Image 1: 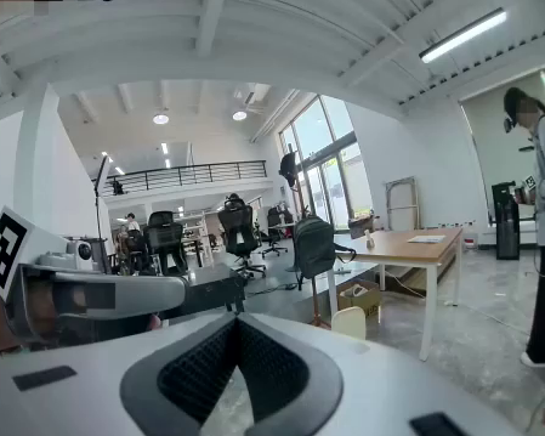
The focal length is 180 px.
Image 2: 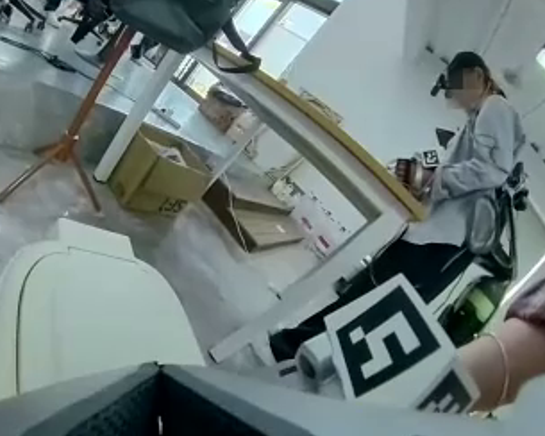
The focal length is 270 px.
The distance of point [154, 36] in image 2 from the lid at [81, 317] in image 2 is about 2.4 ft.
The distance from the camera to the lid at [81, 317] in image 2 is 0.6 ft.
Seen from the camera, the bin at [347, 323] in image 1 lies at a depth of 2.8 ft.
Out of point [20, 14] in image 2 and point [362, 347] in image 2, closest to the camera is point [362, 347] in image 2.
